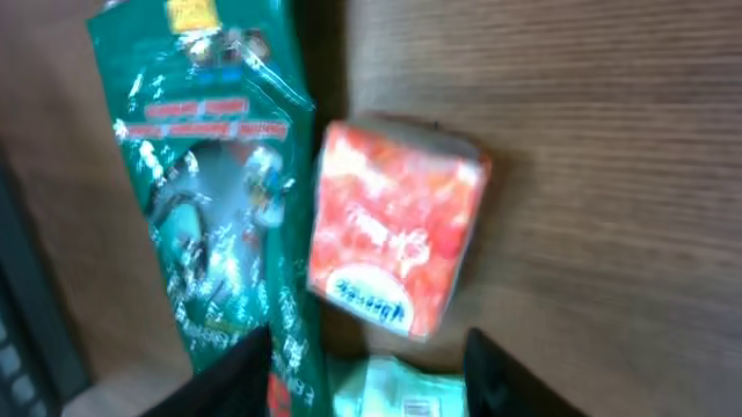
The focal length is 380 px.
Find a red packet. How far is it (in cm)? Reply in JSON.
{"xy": [402, 175], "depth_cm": 12.1}
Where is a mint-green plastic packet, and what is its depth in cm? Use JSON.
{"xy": [210, 103], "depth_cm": 16.5}
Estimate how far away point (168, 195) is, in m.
0.20
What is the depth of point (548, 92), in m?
0.12
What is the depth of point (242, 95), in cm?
15.3
